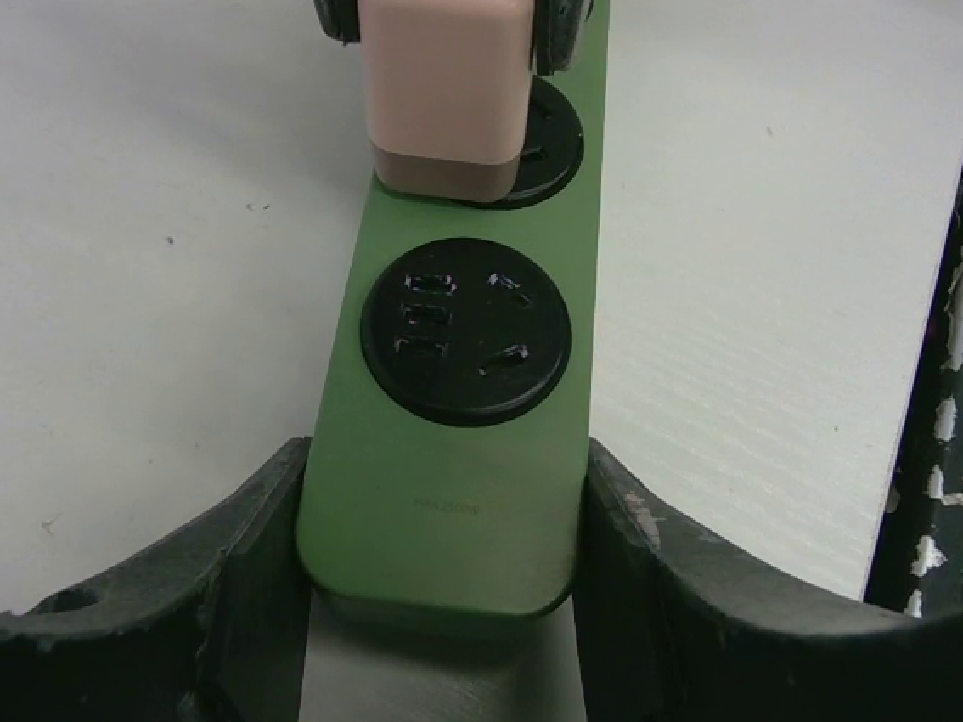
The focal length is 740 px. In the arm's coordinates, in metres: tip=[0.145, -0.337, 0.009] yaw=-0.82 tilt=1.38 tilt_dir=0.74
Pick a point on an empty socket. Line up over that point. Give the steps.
Empty socket: pixel (467, 332)
Going straight down, the gripper lands at: (446, 453)
Gap right in the picture: about 0.002 m
Gap up in the picture: about 0.009 m
Picture right, in the arm's axes = (cos(yaw), sin(yaw)) = (cos(-0.82), sin(-0.82)) = (0.682, -0.731)
Picture up, in the arm's axes = (-sin(yaw), cos(yaw)) = (0.731, 0.682)
Move = gap right * picture right + gap up * picture up = 0.002 * (0.682, -0.731) + 0.009 * (0.731, 0.682) = (0.008, 0.005) m
New position = tip + move = (0.145, -0.337) + (0.008, 0.005) = (0.153, -0.332) m
Distance to move = sqrt(0.008^2 + 0.005^2) = 0.009 m
Lined up before the move (within 0.02 m)? 0.009 < 0.02, so yes
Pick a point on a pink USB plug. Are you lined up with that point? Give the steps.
Pink USB plug: pixel (442, 63)
Going straight down, the gripper lands at: (446, 453)
Gap right in the picture: about -0.003 m
Gap up in the picture: about 0.035 m
Picture right, in the arm's axes = (cos(yaw), sin(yaw)) = (cos(-0.82), sin(-0.82)) = (0.682, -0.731)
Picture up, in the arm's axes = (-sin(yaw), cos(yaw)) = (0.731, 0.682)
Move = gap right * picture right + gap up * picture up = -0.003 * (0.682, -0.731) + 0.035 * (0.731, 0.682) = (0.024, 0.026) m
New position = tip + move = (0.145, -0.337) + (0.024, 0.026) = (0.169, -0.311) m
Distance to move = sqrt(0.024^2 + 0.026^2) = 0.035 m
Lined up (within 0.02 m)? 0.035 >= 0.02, so no
